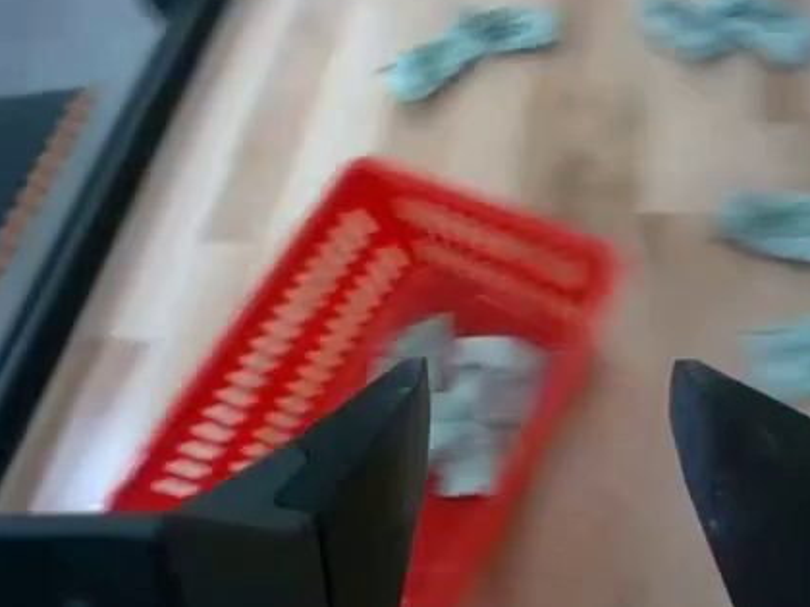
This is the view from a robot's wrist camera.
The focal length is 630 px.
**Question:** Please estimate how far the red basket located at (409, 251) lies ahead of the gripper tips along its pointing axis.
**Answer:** 15.0cm.

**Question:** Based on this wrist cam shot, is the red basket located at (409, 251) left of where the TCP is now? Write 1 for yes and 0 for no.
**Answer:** 1

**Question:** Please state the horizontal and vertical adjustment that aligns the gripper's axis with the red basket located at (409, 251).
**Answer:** 4.6cm left, 2.3cm down.

